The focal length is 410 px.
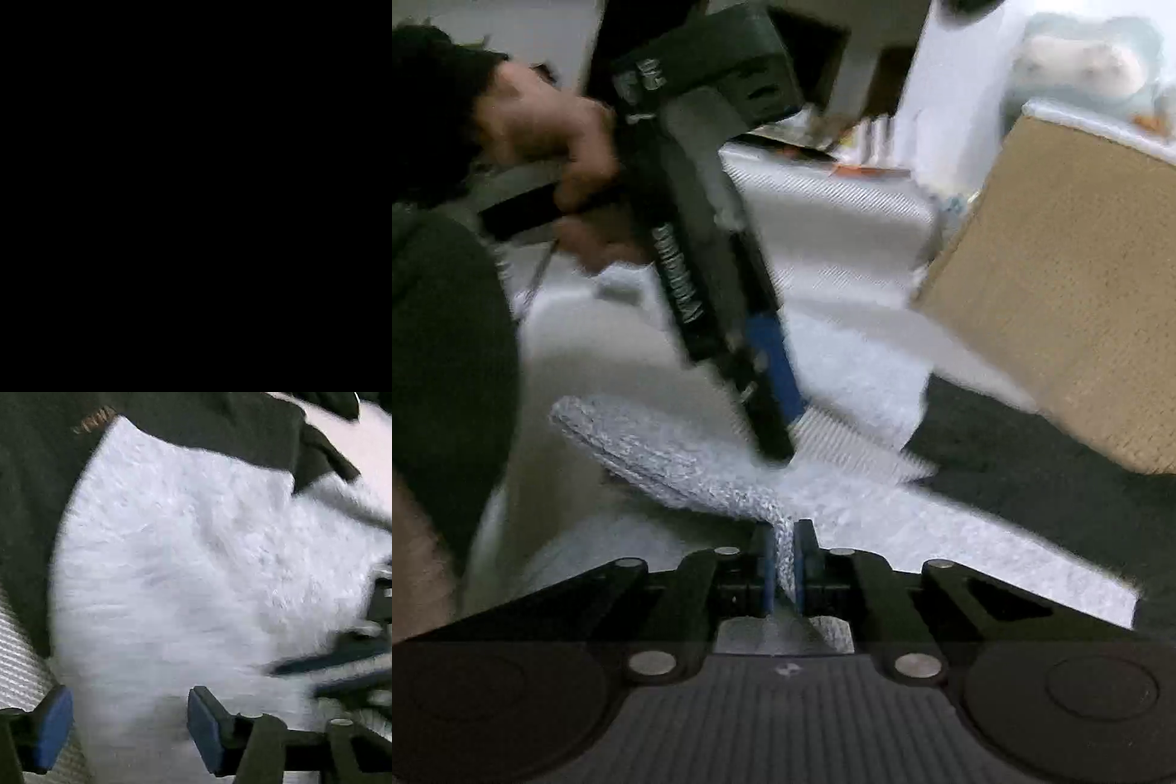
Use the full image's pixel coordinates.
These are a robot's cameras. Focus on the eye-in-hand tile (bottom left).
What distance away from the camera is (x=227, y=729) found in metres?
0.112

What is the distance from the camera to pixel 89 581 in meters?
0.224

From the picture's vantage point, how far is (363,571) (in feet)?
1.088

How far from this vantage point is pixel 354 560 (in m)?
0.338

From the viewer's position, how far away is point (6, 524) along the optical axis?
0.227m

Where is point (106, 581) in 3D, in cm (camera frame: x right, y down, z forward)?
(-5.0, -0.4, 22.9)

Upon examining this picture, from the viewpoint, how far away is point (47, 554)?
0.237m

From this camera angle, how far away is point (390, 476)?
0.485m

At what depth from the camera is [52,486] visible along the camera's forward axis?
0.905 ft

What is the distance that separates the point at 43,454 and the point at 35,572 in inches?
4.66

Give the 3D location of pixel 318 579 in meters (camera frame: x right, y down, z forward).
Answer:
(0.091, -0.007, 0.300)

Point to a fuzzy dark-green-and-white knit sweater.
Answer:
(37,448)

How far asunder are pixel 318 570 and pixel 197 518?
99 mm

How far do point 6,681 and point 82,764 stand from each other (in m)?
0.057
